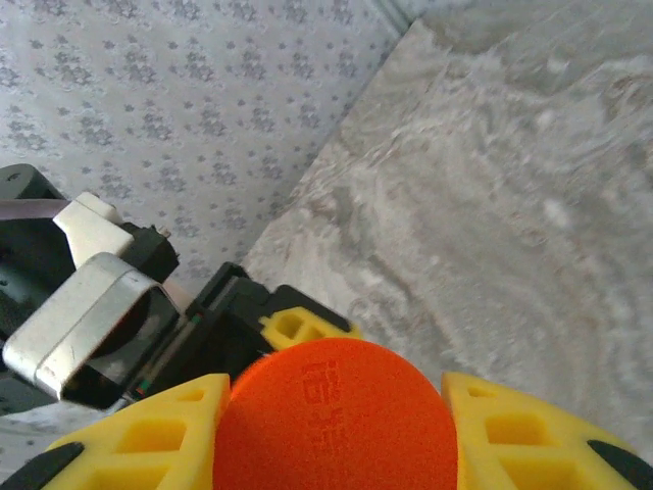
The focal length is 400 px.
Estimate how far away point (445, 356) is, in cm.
33.5
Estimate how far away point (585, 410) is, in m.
0.248
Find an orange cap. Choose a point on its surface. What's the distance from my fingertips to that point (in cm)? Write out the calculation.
Where the fingertips would meet: at (332, 396), depth ≈ 9.3 cm
Orange cap: at (330, 413), depth ≈ 7.3 cm
Ahead = object depth - fingertip depth = 7.3 - 9.3 = -2.0 cm
Right of the fingertips ≈ -0.1 cm
Down from the fingertips ≈ -0.5 cm
Straight-line distance = √(ahead² + right² + down²) = √((-2.0)² + (-0.1)² + (-0.5)²) = 2.1 cm
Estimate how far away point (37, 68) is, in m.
0.539
